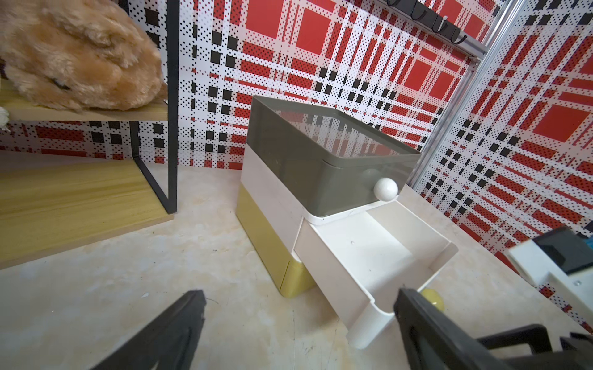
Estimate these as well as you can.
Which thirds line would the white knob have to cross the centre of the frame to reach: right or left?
left
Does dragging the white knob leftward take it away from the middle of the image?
no
